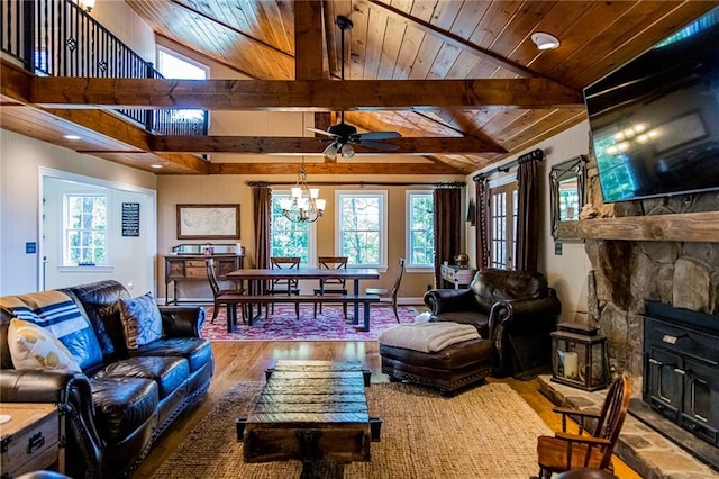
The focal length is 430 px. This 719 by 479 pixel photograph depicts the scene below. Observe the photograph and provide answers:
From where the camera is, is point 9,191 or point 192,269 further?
point 192,269

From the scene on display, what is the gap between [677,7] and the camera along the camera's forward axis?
2.43 metres

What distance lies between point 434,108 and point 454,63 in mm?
720

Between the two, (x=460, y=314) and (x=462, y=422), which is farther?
(x=460, y=314)

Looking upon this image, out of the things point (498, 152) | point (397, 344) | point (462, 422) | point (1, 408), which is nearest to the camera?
point (1, 408)

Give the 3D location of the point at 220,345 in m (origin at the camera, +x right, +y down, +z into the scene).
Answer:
(-1.70, 1.30, 5.34)

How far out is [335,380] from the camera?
9.50 ft

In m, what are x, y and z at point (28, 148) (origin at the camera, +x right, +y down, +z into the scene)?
(-3.66, -1.00, 4.81)

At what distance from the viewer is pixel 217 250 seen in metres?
8.21

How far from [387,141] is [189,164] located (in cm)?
348

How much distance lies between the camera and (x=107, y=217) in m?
7.92

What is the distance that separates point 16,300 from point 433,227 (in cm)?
667

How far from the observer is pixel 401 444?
2.86 metres

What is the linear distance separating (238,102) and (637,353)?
146 inches

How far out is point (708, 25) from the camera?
83.8 inches

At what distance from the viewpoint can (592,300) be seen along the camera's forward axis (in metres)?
3.73

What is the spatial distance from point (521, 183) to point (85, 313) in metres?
4.71

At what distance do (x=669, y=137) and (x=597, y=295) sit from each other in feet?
5.18

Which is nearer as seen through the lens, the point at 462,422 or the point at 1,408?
the point at 1,408

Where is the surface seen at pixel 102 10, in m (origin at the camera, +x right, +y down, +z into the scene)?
(-3.66, -3.26, 6.20)

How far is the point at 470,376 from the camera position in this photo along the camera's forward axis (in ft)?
12.6

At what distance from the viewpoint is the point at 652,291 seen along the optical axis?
3.13 metres

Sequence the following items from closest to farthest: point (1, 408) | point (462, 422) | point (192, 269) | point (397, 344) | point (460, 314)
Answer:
point (1, 408) → point (462, 422) → point (397, 344) → point (460, 314) → point (192, 269)
